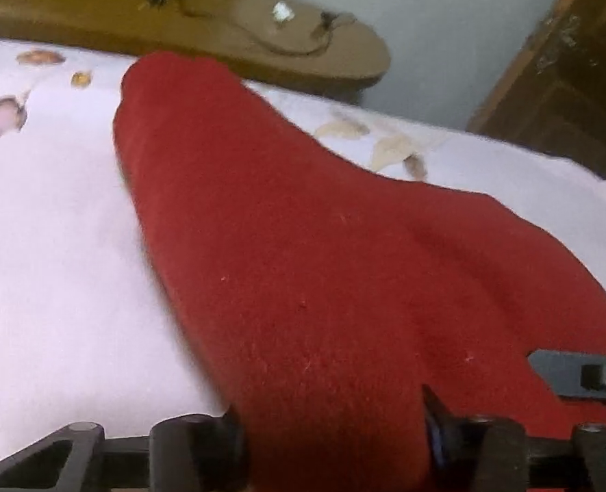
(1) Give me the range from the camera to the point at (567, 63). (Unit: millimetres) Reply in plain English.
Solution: From where the picture was taken, the point at (567, 63) is about 1227 millimetres away.
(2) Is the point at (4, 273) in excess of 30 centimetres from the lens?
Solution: no
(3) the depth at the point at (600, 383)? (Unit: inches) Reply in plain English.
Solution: The camera sees the point at (600, 383) at a depth of 6.8 inches.
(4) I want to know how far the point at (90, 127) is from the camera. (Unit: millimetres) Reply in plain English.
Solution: The distance from the camera to the point at (90, 127) is 275 millimetres.
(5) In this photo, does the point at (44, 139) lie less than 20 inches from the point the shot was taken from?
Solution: yes
